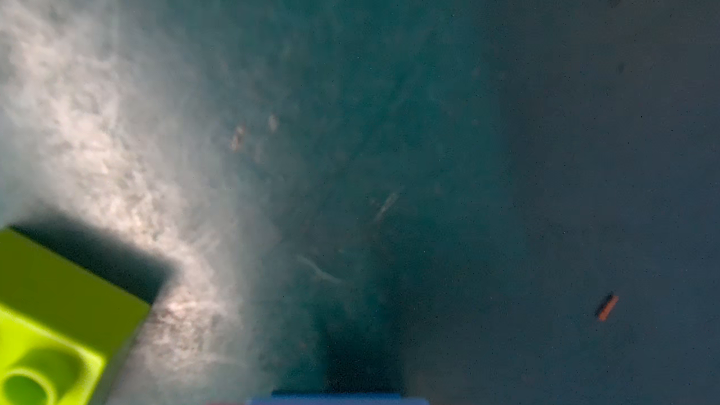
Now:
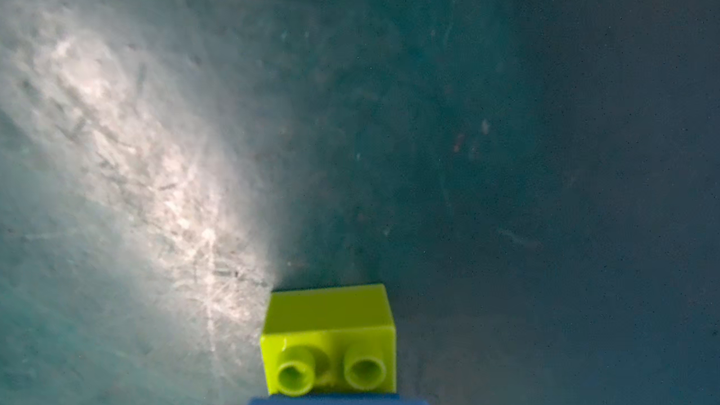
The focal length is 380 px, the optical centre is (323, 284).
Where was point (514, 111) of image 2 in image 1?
[304, 110]
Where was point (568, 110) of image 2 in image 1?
[370, 122]
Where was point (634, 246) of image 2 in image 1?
[458, 303]
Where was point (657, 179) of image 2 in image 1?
[479, 226]
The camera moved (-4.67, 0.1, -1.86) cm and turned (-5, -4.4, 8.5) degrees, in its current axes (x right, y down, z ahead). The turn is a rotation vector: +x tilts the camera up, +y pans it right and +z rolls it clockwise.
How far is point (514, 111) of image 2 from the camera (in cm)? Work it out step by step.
In image 1: (304, 110)
Lens distortion: small, but non-square pixels can throw off triangulation
Depth by eye ≈ 8.7 cm
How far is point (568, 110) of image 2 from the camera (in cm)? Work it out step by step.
In image 1: (370, 122)
Lens distortion: small, but non-square pixels can throw off triangulation
Depth by eye ≈ 8.7 cm
